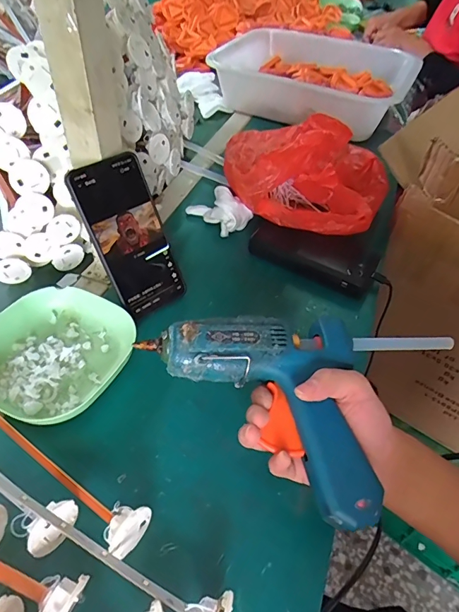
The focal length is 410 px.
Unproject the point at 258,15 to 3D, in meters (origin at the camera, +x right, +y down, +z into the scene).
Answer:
(0.085, -0.865, 1.210)

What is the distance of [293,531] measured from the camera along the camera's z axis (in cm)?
31.6

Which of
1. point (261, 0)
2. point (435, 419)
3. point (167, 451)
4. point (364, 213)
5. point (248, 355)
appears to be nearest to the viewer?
point (248, 355)

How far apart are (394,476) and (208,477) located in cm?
14.9

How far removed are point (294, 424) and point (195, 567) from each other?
0.414ft

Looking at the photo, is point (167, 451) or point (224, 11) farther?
point (224, 11)

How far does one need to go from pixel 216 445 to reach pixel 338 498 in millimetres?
117

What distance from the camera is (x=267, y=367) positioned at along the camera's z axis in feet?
1.053

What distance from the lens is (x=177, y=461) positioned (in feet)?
1.140

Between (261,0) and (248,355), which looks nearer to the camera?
(248,355)

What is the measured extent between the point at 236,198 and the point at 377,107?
0.337 metres

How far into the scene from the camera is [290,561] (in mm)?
300

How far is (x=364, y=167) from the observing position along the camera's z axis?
0.656 meters

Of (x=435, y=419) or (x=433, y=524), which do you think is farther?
(x=435, y=419)

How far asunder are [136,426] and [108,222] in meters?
0.201

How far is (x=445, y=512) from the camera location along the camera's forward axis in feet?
1.057

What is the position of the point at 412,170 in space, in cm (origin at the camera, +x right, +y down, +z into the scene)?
(23.8, -17.6, 53.0)

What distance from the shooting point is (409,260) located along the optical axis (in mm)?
575

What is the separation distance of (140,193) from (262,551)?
1.139ft

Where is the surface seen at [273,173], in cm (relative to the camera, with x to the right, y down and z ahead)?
(5.6, -16.8, 51.5)

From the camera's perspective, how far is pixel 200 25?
112.6 cm

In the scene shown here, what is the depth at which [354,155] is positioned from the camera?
66.7cm

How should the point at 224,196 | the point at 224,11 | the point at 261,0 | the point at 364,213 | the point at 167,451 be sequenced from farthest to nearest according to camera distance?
the point at 261,0 → the point at 224,11 → the point at 224,196 → the point at 364,213 → the point at 167,451
